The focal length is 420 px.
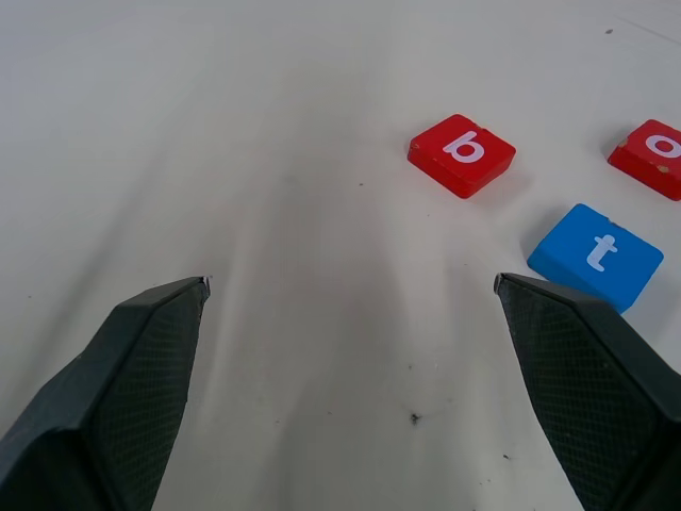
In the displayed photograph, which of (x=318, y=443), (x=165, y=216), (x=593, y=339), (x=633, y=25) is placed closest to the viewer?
(x=593, y=339)

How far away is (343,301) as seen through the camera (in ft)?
0.443

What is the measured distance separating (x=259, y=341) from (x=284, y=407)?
0.021 m

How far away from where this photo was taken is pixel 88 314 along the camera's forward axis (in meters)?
0.129

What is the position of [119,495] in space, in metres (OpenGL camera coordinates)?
(-0.032, -0.035, -0.061)

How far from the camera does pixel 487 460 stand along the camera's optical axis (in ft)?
0.355

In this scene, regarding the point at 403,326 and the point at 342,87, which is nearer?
the point at 403,326

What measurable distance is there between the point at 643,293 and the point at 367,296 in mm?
93

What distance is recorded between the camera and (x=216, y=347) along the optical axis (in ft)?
0.408

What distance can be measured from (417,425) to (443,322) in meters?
0.033

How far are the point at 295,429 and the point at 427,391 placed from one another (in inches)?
1.51

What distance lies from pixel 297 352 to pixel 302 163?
0.081 m

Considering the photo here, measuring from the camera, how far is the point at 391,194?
0.536 ft

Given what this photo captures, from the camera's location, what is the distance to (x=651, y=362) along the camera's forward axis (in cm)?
6.1

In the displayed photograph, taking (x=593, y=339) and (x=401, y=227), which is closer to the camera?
(x=593, y=339)

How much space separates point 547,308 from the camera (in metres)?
0.080

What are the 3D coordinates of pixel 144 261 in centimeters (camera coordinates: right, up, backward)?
(-6.4, -0.2, -14.1)

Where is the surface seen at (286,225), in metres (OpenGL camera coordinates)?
(-0.018, 0.011, -0.153)

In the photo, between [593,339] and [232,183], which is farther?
[232,183]

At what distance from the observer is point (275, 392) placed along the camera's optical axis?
0.117 m

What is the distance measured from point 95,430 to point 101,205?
120 mm

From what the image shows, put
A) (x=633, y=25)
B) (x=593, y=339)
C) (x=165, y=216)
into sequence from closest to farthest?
(x=593, y=339) → (x=165, y=216) → (x=633, y=25)

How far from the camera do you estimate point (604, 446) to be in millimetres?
64
